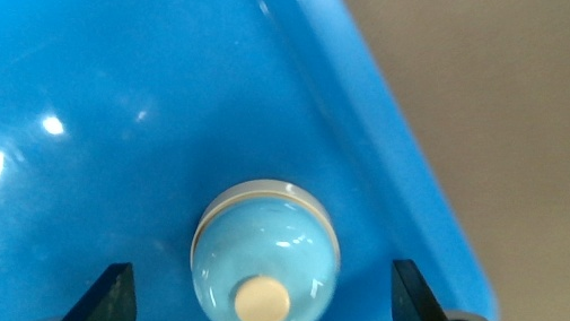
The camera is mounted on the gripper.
Query: What is the separation between the fingertips and the pale blue bell near column 264, row 258 (cm)?
Result: 0.9 cm
